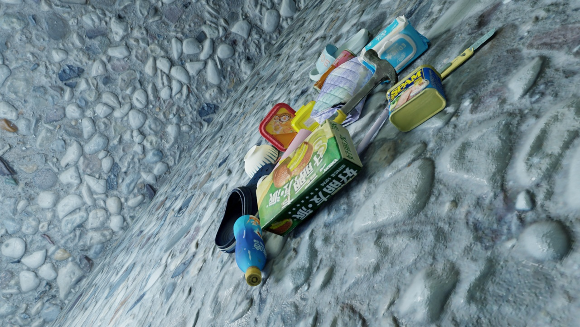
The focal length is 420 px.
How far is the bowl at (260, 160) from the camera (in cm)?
125.9
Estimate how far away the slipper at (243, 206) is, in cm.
102.8
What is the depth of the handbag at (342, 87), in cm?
102.7
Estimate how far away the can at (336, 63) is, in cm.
121.9
